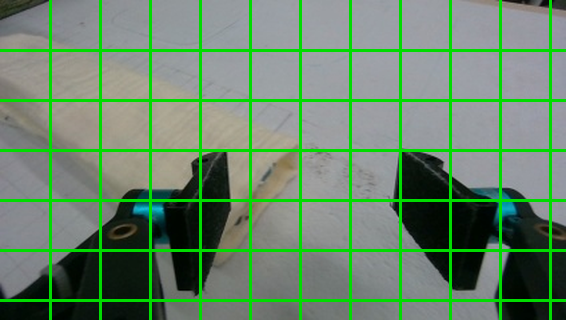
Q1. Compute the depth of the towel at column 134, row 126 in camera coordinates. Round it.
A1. 7 in.

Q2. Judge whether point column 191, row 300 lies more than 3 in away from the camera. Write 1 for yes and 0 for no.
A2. 1

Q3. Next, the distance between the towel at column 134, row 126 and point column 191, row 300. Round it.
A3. 4 in.

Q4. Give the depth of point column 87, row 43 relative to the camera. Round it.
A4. 12 in.

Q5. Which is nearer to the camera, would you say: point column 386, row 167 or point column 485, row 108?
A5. Point column 386, row 167.

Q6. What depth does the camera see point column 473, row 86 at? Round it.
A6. 9 in.

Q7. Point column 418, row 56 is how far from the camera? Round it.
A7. 10 in.

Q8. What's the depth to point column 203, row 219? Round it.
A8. 3 in.

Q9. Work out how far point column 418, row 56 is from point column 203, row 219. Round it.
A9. 10 in.

